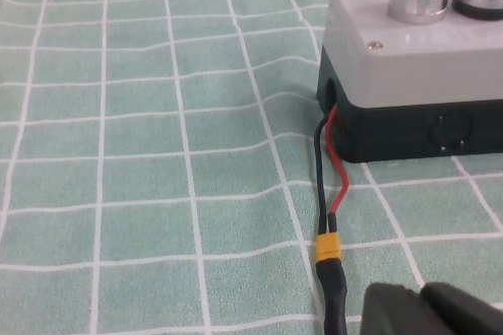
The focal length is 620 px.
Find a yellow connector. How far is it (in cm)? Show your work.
Location: (326, 249)
Endpoints: (315, 247), (340, 247)
Size in pixels = 340 - 315 = 25 px
Actual size ≈ 1.1 cm
Depth = focal length × actual size / size in pixels = 620 × 1.1 / 25 = 27.3 cm
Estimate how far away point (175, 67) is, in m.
0.44
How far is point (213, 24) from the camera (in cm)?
47.7
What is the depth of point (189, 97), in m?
0.41
